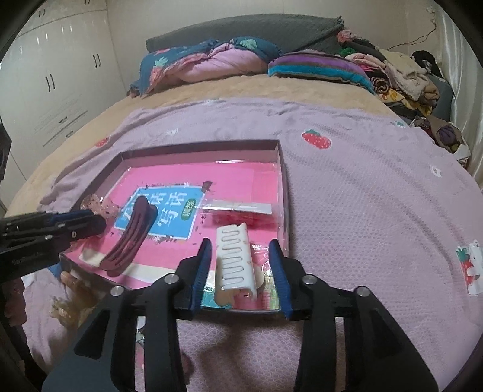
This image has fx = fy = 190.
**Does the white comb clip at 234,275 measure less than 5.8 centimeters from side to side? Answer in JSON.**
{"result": true}

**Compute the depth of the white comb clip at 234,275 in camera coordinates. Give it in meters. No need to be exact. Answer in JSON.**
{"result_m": 0.12}

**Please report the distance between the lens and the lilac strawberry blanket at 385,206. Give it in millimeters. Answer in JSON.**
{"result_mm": 181}

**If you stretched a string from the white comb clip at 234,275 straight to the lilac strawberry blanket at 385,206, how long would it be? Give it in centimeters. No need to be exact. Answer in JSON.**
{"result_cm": 20}

